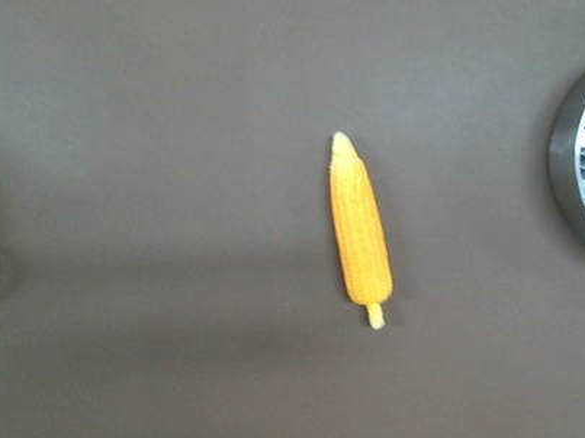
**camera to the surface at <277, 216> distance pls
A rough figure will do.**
roughly 619 mm

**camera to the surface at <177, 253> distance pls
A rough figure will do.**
roughly 636 mm

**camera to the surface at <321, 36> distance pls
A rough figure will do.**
roughly 595 mm

